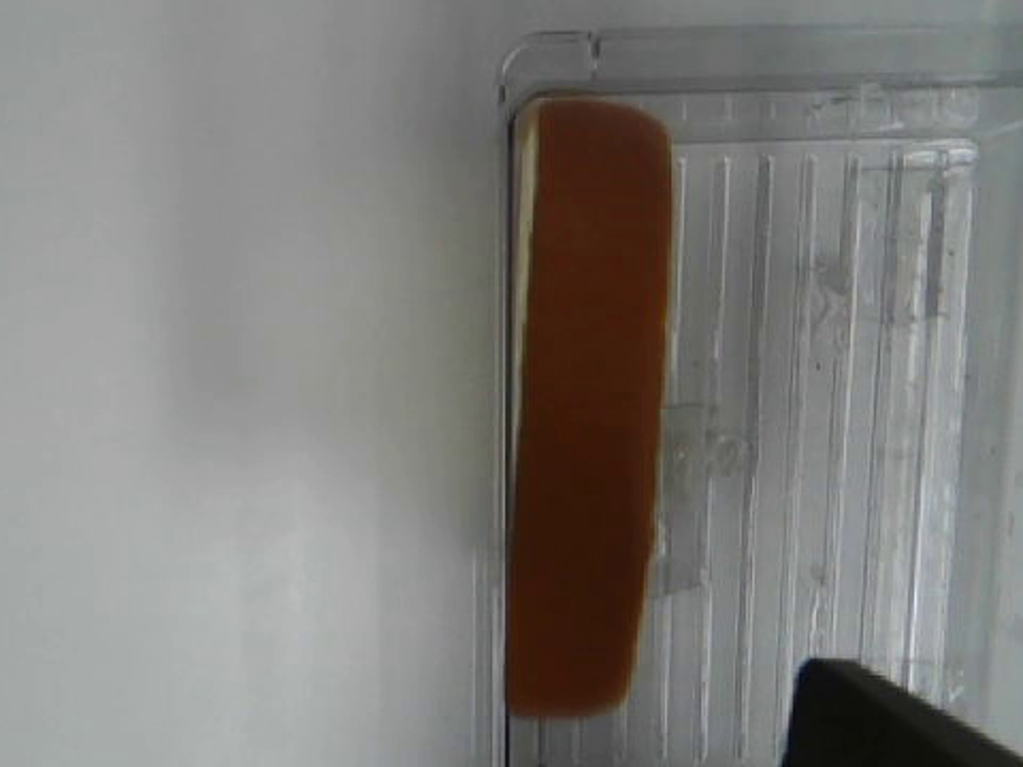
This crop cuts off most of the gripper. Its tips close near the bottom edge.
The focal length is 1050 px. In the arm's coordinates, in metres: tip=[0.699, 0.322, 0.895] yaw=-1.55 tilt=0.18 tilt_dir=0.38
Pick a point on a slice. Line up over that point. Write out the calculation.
Slice: at (591, 275)
Where the gripper would land: (389, 462)
Offset right in the picture ≈ 0.040 m
Offset up in the picture ≈ 0.052 m
Picture right, in the arm's axes = (cos(yaw), sin(yaw)) = (cos(-1.55), sin(-1.55)) = (0.021, -1.000)
Picture up, in the arm's axes = (-sin(yaw), cos(yaw)) = (1.000, 0.021)
Move = offset right × picture right + offset up × picture up = 0.040 × (0.021, -1.000) + 0.052 × (1.000, 0.021) = (0.053, -0.039) m
Target = tip + move = (0.699, 0.322) + (0.053, -0.039) = (0.752, 0.283) m
Length of the move = √(0.053² + (-0.039)²) = 0.066 m
Already lined up (within 0.02 m)? 0.066 ≥ 0.02, so no
